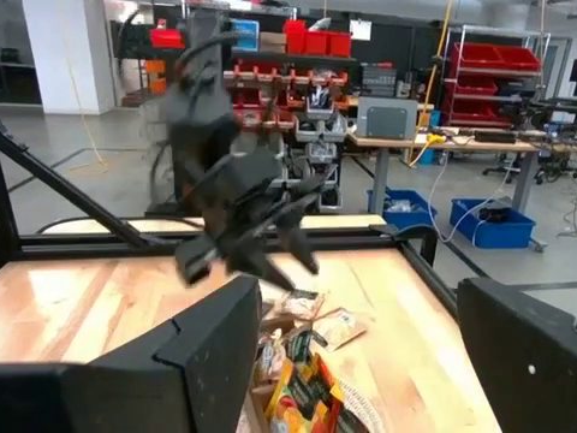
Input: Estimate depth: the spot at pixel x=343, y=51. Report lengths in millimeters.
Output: 2142 millimeters
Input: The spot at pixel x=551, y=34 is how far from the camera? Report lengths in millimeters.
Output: 4410 millimeters
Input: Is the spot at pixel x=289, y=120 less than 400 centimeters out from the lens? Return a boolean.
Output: true
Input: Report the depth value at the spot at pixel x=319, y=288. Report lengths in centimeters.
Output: 64.8 centimeters
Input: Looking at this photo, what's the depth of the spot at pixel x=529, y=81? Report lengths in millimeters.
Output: 4296 millimeters
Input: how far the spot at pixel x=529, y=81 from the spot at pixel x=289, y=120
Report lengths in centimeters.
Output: 363.5 centimeters
